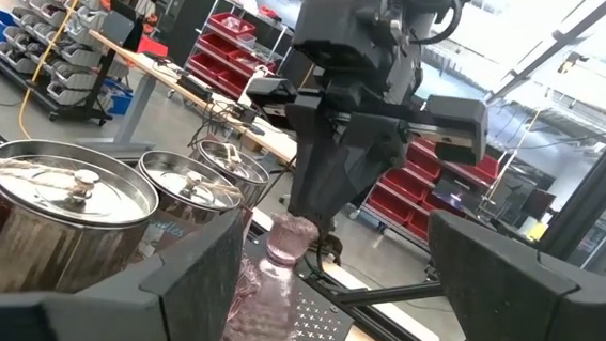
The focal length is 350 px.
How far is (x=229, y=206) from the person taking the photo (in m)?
0.249

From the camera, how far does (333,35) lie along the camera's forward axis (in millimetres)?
221

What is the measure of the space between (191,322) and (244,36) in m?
4.696

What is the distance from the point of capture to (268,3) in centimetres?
459.3

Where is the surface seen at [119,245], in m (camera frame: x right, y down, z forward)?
(-0.092, 0.038, 0.174)

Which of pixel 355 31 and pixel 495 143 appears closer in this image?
pixel 355 31

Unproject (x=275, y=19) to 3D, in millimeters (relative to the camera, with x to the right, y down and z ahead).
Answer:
(-360, -1958, 4475)

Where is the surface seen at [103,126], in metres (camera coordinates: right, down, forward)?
(-1.593, -0.350, 2.761)

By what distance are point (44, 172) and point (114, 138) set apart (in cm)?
276.4

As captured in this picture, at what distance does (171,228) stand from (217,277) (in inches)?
6.18

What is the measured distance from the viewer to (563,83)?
139.20 inches

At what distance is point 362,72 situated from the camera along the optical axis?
0.244 meters

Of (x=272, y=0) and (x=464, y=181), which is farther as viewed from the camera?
(x=272, y=0)

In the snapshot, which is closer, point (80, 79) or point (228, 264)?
point (228, 264)

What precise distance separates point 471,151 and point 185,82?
7.002 ft

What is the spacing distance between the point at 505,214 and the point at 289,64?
3.067 meters

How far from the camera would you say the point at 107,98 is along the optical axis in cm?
273.2

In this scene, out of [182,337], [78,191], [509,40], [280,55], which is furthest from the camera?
[280,55]

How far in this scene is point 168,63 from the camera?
2.456 m

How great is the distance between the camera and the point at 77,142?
2.336 meters

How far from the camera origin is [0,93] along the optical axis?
7.755 feet

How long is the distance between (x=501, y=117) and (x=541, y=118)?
1.332 ft

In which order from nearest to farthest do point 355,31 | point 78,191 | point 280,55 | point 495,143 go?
point 78,191, point 355,31, point 495,143, point 280,55
